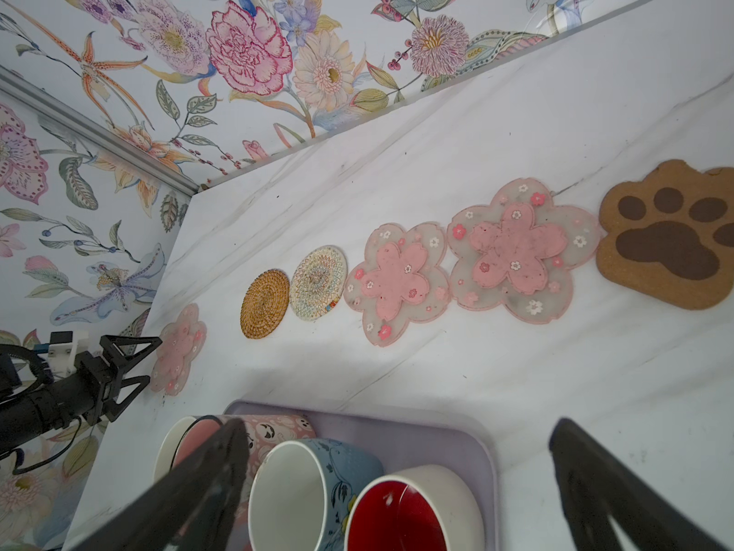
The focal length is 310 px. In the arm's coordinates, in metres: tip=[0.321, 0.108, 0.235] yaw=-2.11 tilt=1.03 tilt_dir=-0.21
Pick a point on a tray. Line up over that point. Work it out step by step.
Tray: at (405, 444)
Spot straight below the gripper: (515, 432)
Offset right in the image ≈ -0.105 m
Offset up in the image ≈ -0.009 m
Image right, in the arm's axes = (cos(yaw), sin(yaw)) = (cos(-2.11), sin(-2.11)) = (-0.513, -0.858)
Image up, in the arm's axes = (-sin(yaw), cos(yaw)) = (0.858, -0.513)
Move = offset right × image right + offset up × image up = -0.105 × (-0.513, -0.858) + (-0.009) × (0.858, -0.513) = (0.046, 0.095) m
Goal = tip + move = (0.321, 0.108) + (0.046, 0.095) = (0.367, 0.203) m
Distance to move = √(0.046² + 0.095²) = 0.106 m
Lined up to begin with (within 0.02 m)? 0.106 ≥ 0.02, so no
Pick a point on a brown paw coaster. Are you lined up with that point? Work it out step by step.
Brown paw coaster: at (690, 230)
Spot straight below the gripper: (515, 432)
Offset right in the image ≈ 0.166 m
Offset up in the image ≈ 0.138 m
Image right, in the arm's axes = (cos(yaw), sin(yaw)) = (cos(-2.11), sin(-2.11)) = (-0.513, -0.858)
Image up, in the arm's axes = (-sin(yaw), cos(yaw)) = (0.858, -0.513)
Move = offset right × image right + offset up × image up = 0.166 × (-0.513, -0.858) + 0.138 × (0.858, -0.513) = (0.033, -0.213) m
Goal = tip + move = (0.321, 0.108) + (0.033, -0.213) = (0.354, -0.105) m
Distance to move = √(0.033² + (-0.213)²) = 0.216 m
Lined up (within 0.02 m)? 0.216 ≥ 0.02, so no
